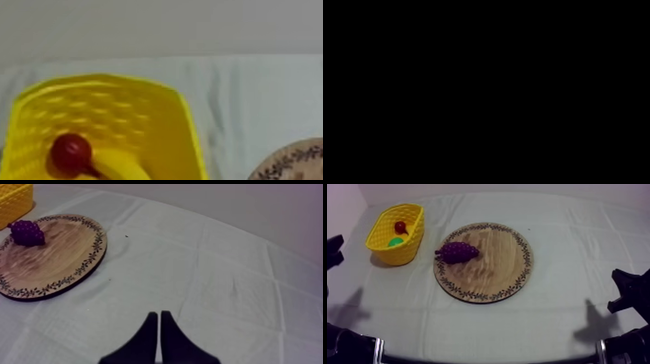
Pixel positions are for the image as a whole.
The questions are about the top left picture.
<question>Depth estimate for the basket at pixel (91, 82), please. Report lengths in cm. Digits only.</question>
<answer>48.8</answer>
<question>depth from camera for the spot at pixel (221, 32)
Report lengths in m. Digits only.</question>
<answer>0.719</answer>
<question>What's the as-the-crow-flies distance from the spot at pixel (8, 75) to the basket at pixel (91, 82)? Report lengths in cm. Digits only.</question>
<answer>24.1</answer>
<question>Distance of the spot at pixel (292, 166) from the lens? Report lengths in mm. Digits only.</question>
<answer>505</answer>
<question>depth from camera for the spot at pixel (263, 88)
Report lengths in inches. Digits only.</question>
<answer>25.5</answer>
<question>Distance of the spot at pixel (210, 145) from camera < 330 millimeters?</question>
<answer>Nope</answer>
